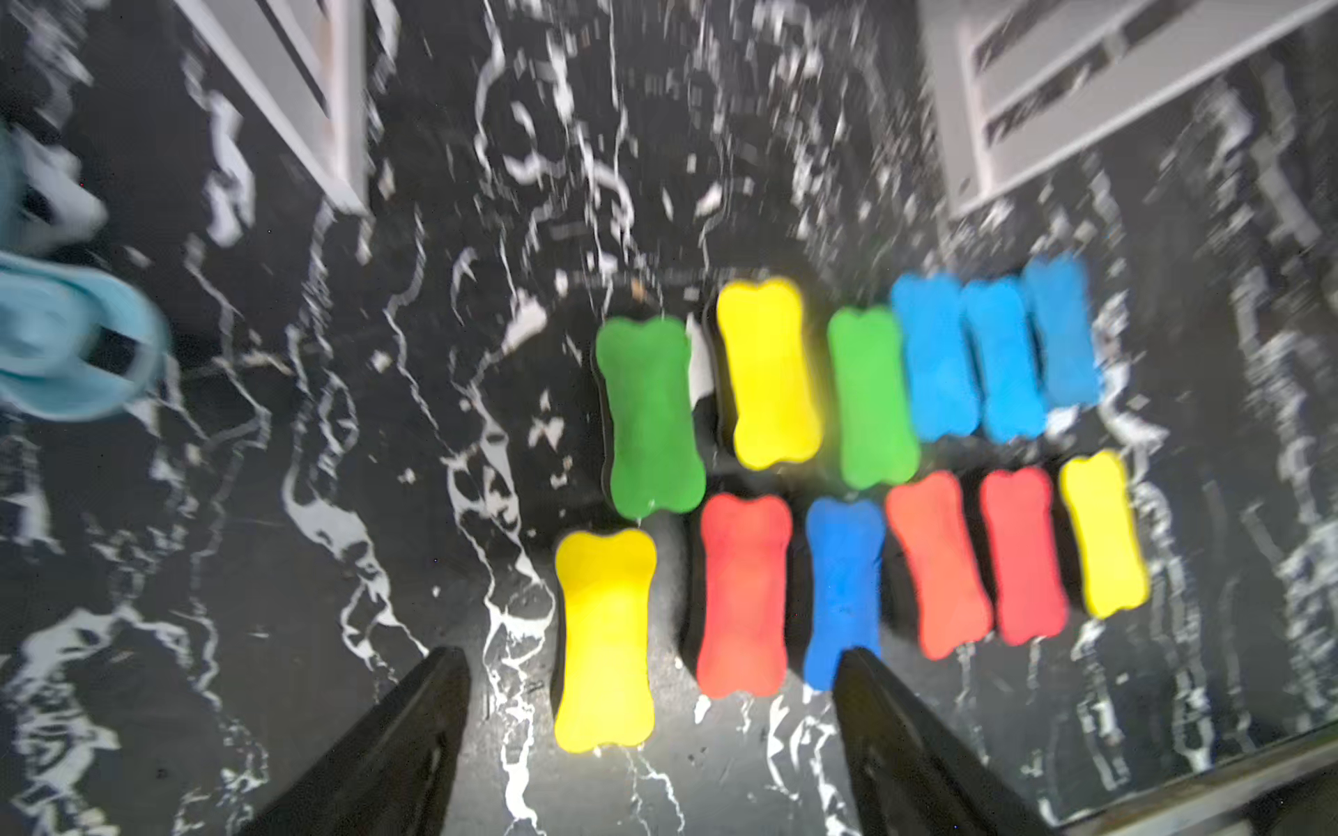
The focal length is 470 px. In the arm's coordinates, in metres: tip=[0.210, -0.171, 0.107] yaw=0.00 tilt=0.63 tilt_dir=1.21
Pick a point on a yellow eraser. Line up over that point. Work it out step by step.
Yellow eraser: pixel (606, 567)
Going straight down, the gripper lands at: (603, 583)
Gap right in the picture: about 0.002 m
Gap up in the picture: about 0.005 m
Picture right, in the arm's axes = (cos(yaw), sin(yaw)) = (cos(0.00), sin(0.00)) = (1.000, 0.000)
Picture up, in the arm's axes = (-sin(yaw), cos(yaw)) = (0.000, 1.000)
Move = gap right * picture right + gap up * picture up = 0.002 * (1.000, 0.000) + 0.005 * (0.000, 1.000) = (0.002, 0.005) m
Goal = tip + move = (0.210, -0.171) + (0.002, 0.005) = (0.212, -0.166) m
Length of the move = sqrt(0.002^2 + 0.005^2) = 0.005 m
Lined up already (within 0.02 m)? 0.005 < 0.02, so yes
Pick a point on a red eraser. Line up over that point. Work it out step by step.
Red eraser: pixel (746, 529)
Going straight down, the gripper lands at: (603, 583)
Gap right in the picture: about 0.057 m
Gap up in the picture: about 0.016 m
Picture right, in the arm's axes = (cos(yaw), sin(yaw)) = (cos(0.00), sin(0.00)) = (1.000, 0.000)
Picture up, in the arm's axes = (-sin(yaw), cos(yaw)) = (0.000, 1.000)
Move = gap right * picture right + gap up * picture up = 0.057 * (1.000, 0.000) + 0.016 * (0.000, 1.000) = (0.057, 0.016) m
Goal = tip + move = (0.210, -0.171) + (0.057, 0.016) = (0.267, -0.155) m
Length of the move = sqrt(0.057^2 + 0.016^2) = 0.059 m
Lined up already (within 0.02 m)? 0.059 >= 0.02, so no
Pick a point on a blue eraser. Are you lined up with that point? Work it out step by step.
Blue eraser: pixel (843, 527)
Going straight down, the gripper lands at: (603, 583)
Gap right in the picture: about 0.100 m
Gap up in the picture: about 0.016 m
Picture right, in the arm's axes = (cos(yaw), sin(yaw)) = (cos(0.00), sin(0.00)) = (1.000, 0.000)
Picture up, in the arm's axes = (-sin(yaw), cos(yaw)) = (0.000, 1.000)
Move = gap right * picture right + gap up * picture up = 0.100 * (1.000, 0.000) + 0.016 * (0.000, 1.000) = (0.100, 0.016) m
Goal = tip + move = (0.210, -0.171) + (0.100, 0.016) = (0.310, -0.155) m
Length of the move = sqrt(0.100^2 + 0.016^2) = 0.101 m
Lined up (within 0.02 m)? 0.101 >= 0.02, so no
